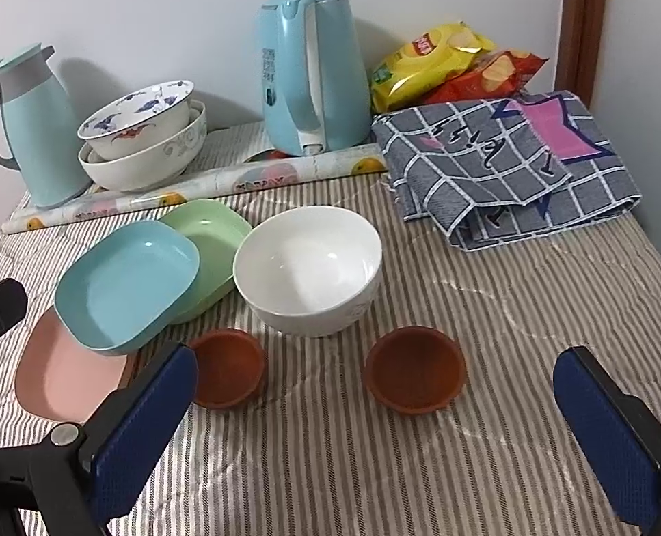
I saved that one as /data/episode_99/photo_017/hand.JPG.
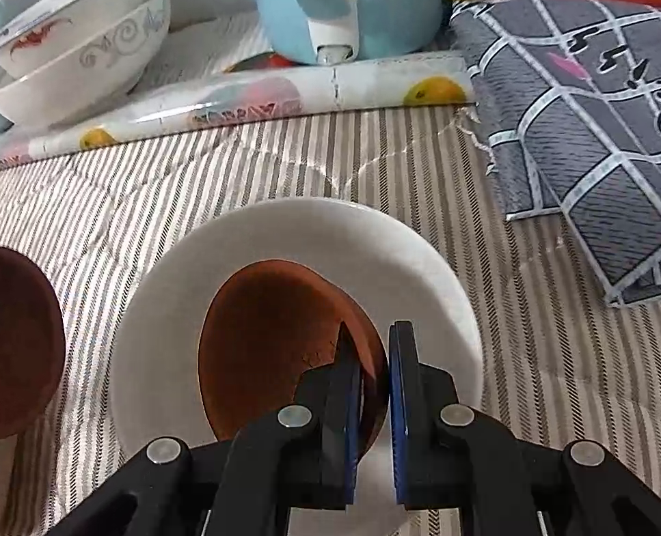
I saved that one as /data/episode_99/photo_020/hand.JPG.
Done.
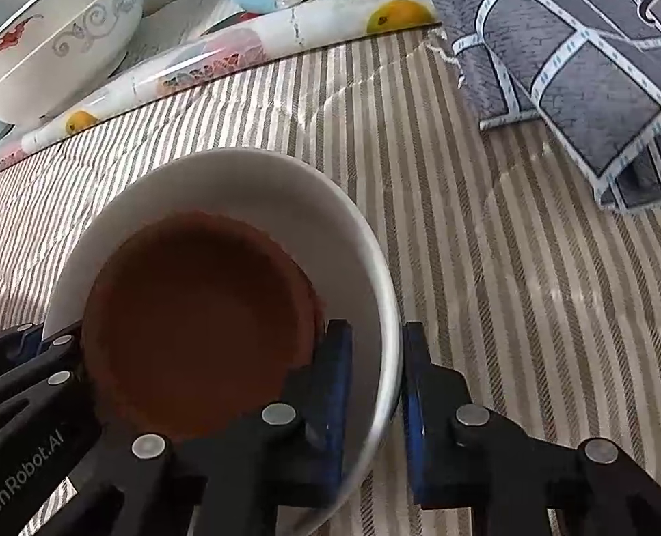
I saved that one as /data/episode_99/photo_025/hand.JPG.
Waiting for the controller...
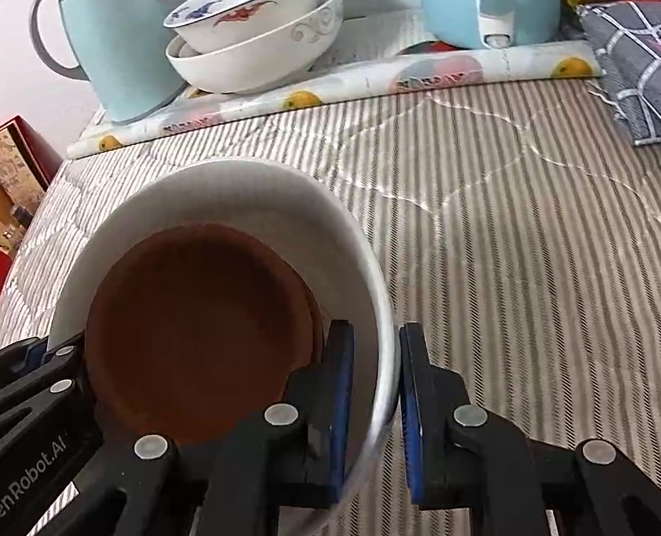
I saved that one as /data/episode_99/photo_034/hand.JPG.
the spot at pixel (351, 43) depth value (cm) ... 42.3
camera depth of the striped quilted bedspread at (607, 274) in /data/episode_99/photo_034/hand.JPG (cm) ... 21.4
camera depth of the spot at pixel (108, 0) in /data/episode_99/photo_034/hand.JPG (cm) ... 34.8
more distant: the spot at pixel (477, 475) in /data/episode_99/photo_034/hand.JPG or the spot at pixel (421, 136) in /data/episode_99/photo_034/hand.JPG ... spot at pixel (421, 136) in /data/episode_99/photo_034/hand.JPG
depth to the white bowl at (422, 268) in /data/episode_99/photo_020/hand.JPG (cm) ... 13.7
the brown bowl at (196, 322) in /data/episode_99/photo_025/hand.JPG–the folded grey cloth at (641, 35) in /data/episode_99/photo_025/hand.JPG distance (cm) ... 21.9
